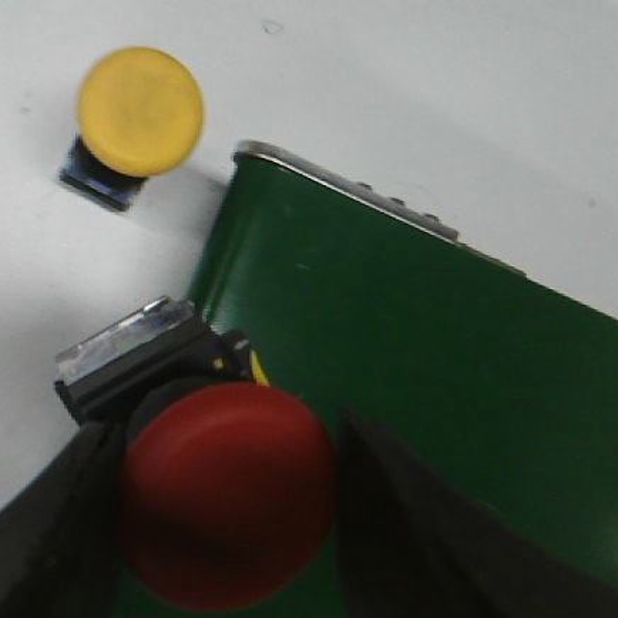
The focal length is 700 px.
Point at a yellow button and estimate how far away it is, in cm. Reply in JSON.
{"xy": [141, 110], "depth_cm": 20.6}
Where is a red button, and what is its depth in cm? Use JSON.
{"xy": [228, 491], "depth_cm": 10.9}
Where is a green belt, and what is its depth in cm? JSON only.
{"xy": [456, 356], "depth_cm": 24.3}
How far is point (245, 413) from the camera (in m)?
0.110
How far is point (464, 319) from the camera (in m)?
0.244
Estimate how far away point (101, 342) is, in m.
0.153
